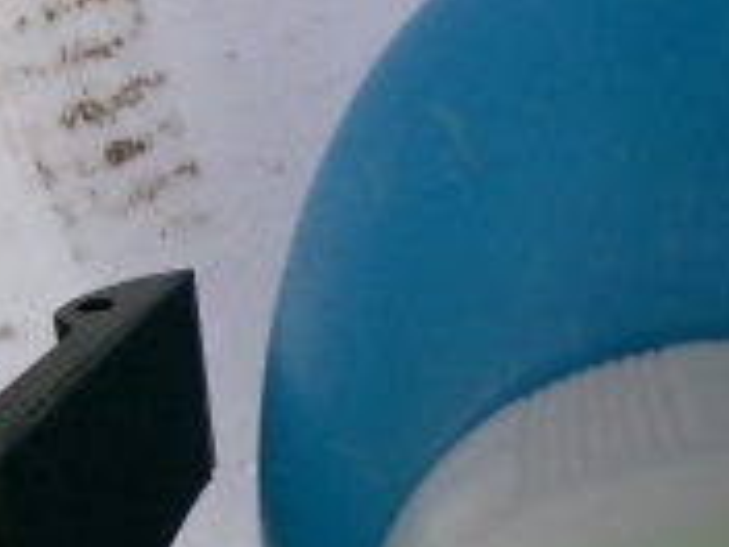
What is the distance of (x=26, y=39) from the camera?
0.742 ft

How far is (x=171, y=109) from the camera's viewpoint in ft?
0.73

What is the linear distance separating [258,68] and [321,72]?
0.048 feet

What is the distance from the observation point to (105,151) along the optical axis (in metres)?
0.23

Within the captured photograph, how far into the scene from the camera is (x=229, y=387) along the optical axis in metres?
0.24

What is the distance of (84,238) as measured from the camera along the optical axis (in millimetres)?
237

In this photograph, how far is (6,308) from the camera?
247mm

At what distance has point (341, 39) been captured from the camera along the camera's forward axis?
21.1 centimetres

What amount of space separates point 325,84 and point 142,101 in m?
0.04

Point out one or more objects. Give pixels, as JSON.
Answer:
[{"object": "bottle", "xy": [706, 271]}]

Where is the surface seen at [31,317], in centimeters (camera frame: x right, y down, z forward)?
(-8.4, 1.1, 24.7)

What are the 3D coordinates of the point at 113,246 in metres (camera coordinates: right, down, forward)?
(-0.061, -0.007, 0.237)

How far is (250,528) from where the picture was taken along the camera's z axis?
9.94 inches
